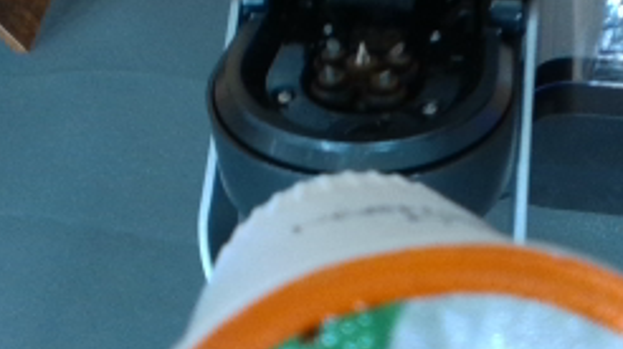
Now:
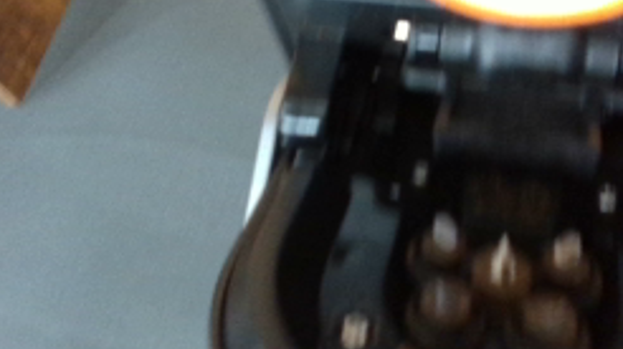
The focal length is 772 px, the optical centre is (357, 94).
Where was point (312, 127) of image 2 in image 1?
[260, 1]
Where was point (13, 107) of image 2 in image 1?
[25, 53]
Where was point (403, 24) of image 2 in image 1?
out of view
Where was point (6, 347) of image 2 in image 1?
[34, 236]
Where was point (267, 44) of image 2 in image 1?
out of view
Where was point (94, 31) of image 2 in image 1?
out of view
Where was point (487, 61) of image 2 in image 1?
out of view
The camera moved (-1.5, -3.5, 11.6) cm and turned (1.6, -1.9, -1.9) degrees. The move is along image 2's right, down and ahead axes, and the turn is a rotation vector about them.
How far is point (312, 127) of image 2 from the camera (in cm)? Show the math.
In image 1: (260, 1)
Lens distortion: small
Without the rotation = (260, 1) rotated by (-1.6, 1.9, 1.9) degrees = (289, 20)
Parallax in y = 20 − 127 = -107 px
Pixels from centre = 20 − 94 = -74 px
Depth = (focal length × move down − pixels from centre × move ahead) ÷ parallax = (772 × (-3.5) − (-74) × 11.6) ÷ (-107) = (-2702 − (-858.4)) ÷ (-107) = -1843.6 ÷ (-107) = 17.2 cm
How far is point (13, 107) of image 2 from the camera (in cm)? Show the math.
In image 1: (25, 53)
Lens distortion: small
Without the rotation = (25, 53) rotated by (-1.6, 1.9, 1.9) degrees = (56, 65)
Parallax in x = 56 − 13 = 43 px
Pixels from centre = 56 − 357 = -301 px
Depth = (focal length × move right − pixels from centre × move ahead) ÷ parallax = (772 × (-1.5) − (-301) × 11.6) ÷ 43 = (-1158 − (-3491.6)) ÷ 43 = 2333.6 ÷ 43 = 54.3 cm
